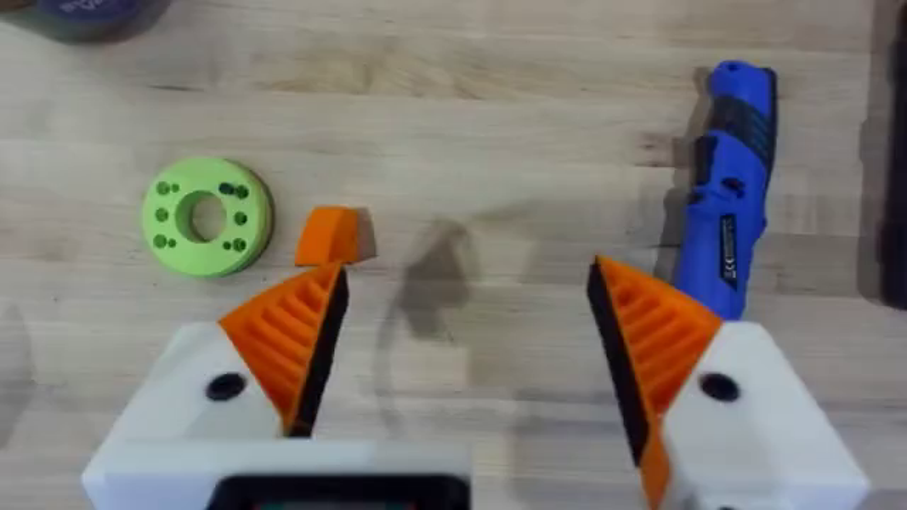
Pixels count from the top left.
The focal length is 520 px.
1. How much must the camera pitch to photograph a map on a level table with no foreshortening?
2 degrees.
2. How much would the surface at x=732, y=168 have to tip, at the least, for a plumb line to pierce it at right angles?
17 degrees.
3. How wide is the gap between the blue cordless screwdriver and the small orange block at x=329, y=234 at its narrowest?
21.7 cm.
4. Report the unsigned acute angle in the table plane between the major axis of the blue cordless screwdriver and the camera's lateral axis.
80 degrees.
